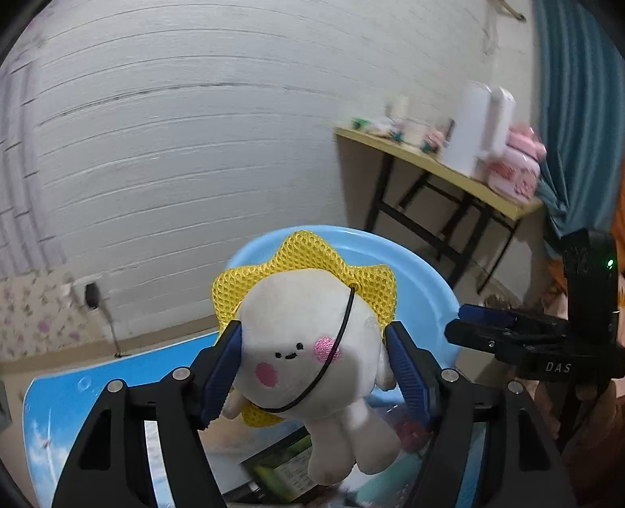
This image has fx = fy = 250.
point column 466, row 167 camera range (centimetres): 42.3
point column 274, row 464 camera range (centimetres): 14.6
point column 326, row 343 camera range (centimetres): 9.5
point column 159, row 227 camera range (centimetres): 58.7
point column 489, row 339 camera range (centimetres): 12.7
